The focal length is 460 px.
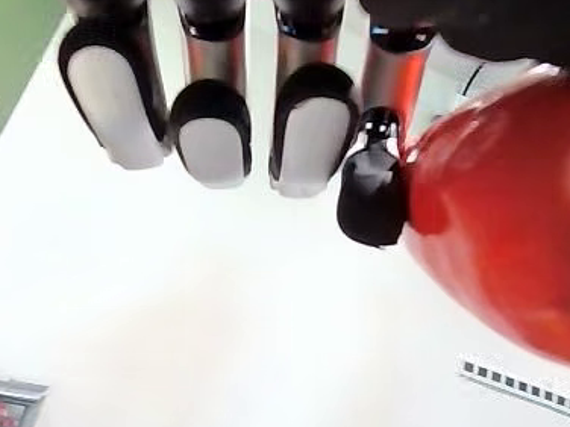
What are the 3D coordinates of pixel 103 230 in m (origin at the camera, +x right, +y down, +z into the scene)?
(-0.689, 0.067, 1.716)

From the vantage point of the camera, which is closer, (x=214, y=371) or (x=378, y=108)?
(x=378, y=108)

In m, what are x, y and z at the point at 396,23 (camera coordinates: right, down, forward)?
(0.017, -0.029, 0.074)

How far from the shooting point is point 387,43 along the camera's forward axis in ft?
0.37

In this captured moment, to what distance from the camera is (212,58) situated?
111 millimetres

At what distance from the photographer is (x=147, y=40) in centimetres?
9.6

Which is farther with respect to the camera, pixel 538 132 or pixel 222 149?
pixel 222 149

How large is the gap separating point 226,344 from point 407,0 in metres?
1.73

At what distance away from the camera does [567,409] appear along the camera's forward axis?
1930mm

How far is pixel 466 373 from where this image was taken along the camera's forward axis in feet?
6.16

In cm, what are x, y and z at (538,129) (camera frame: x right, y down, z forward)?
(4.0, -1.3, 7.4)

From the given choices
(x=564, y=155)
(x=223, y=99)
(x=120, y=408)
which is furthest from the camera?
(x=120, y=408)

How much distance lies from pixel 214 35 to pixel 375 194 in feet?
0.17

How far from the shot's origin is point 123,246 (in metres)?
1.72

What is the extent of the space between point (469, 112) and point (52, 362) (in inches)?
69.35

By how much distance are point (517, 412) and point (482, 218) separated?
2.21m

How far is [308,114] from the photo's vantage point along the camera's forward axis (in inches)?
4.01

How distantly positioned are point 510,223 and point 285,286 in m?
1.77

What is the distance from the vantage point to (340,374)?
1.77 m

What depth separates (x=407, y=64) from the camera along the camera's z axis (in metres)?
0.12

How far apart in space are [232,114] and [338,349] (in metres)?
1.78

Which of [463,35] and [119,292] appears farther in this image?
[119,292]

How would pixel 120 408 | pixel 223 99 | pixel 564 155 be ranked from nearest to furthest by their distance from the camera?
1. pixel 564 155
2. pixel 223 99
3. pixel 120 408
